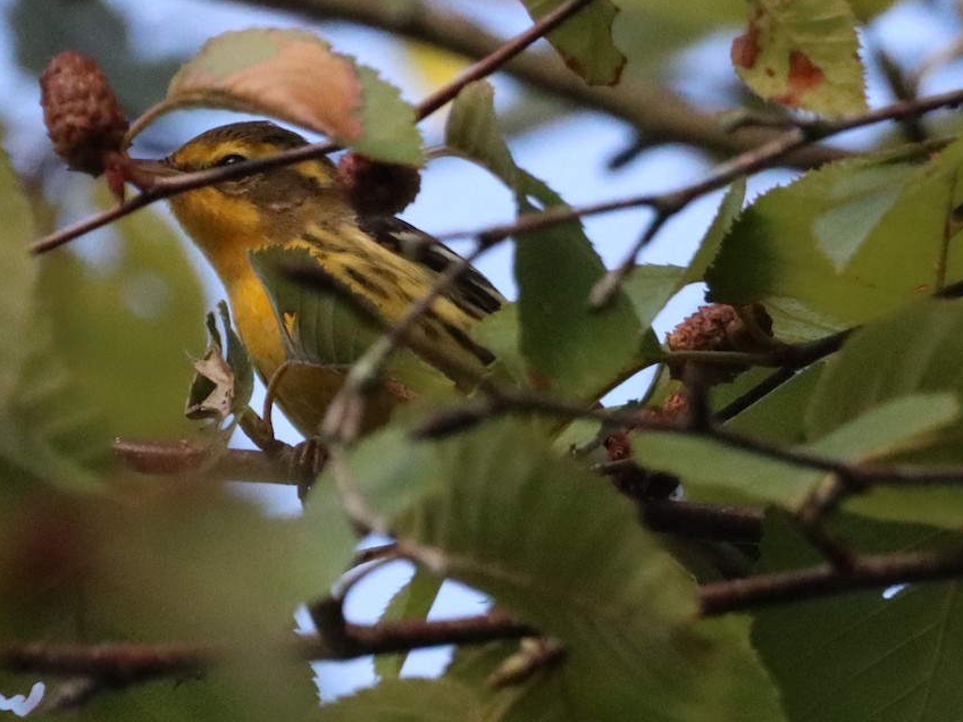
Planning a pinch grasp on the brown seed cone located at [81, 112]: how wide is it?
0.4 in
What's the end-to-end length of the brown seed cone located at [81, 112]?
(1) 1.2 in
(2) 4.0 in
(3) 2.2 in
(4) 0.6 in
(4)
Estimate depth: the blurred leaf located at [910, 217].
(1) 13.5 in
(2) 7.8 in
(1)
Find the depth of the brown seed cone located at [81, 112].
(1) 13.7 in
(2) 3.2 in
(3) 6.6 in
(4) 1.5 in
(1)
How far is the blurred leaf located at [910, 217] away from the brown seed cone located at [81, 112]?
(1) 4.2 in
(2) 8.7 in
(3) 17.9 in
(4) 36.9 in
(1)
